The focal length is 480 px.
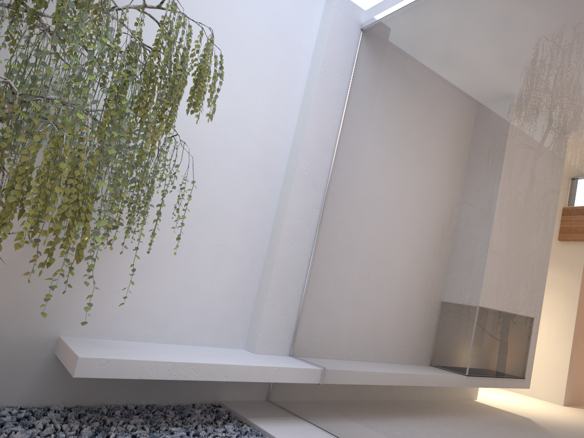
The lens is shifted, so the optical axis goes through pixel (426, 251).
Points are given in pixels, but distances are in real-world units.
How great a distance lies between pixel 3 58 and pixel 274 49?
5.48 feet

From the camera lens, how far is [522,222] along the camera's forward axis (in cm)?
246

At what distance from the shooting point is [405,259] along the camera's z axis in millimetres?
3036

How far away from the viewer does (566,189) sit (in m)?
2.32

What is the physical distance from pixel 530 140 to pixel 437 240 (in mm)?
780

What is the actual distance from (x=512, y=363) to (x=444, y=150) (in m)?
1.40

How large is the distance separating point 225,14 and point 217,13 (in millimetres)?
58

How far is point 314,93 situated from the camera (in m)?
3.82

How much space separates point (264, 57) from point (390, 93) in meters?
1.06

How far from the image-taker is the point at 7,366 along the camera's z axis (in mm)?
2736

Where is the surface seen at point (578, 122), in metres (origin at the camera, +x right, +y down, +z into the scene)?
(0.73, -0.63, 2.36)

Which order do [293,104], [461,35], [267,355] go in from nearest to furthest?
1. [461,35]
2. [267,355]
3. [293,104]

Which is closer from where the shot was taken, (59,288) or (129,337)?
(59,288)

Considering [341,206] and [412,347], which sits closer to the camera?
[412,347]

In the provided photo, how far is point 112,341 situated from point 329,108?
2.27m

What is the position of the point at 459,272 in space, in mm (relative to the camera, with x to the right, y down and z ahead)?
(187, 117, 2686)

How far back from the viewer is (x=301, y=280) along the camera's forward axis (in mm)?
3801

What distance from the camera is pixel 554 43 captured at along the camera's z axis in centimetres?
258

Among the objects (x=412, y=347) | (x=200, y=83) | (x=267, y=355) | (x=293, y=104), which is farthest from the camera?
(x=293, y=104)

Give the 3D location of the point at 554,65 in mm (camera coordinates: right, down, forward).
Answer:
(657, -986, 2540)

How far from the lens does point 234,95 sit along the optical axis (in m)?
3.57

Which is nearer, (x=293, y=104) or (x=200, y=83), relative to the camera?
(x=200, y=83)

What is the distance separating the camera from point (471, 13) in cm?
312
